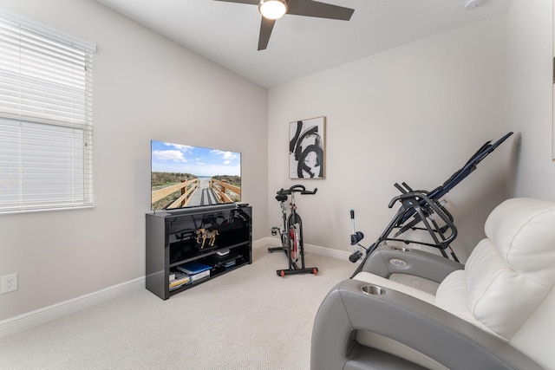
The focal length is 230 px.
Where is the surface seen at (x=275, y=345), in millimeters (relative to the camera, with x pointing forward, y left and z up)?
(1520, 15, -1080)

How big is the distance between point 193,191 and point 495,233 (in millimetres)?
2472

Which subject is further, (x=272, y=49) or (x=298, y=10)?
(x=272, y=49)

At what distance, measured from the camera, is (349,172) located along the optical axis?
309 cm

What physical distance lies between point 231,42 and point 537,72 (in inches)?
104

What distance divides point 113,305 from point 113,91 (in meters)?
1.94

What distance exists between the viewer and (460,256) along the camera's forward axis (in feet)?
8.02

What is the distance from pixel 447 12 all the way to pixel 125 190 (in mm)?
3529

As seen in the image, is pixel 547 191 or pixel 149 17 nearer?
pixel 547 191

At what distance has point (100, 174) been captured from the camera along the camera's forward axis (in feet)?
6.69

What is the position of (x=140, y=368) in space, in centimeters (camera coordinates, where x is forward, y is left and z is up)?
(133, 81, -108)

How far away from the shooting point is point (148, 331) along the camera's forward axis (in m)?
1.64

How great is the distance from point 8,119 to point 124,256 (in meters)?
1.39

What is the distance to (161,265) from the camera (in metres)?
2.11

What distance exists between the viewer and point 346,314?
2.93 feet

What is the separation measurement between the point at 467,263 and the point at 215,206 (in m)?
2.37

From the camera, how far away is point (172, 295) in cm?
213

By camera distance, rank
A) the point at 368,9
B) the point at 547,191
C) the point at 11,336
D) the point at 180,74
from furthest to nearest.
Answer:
the point at 180,74, the point at 368,9, the point at 11,336, the point at 547,191

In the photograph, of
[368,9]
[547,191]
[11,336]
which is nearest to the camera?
[547,191]

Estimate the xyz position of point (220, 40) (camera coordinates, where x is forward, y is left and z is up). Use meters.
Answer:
(2.54, 0.64, 1.63)

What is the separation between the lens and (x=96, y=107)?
201 centimetres

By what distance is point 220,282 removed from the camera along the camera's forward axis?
244 centimetres

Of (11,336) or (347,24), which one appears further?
(347,24)
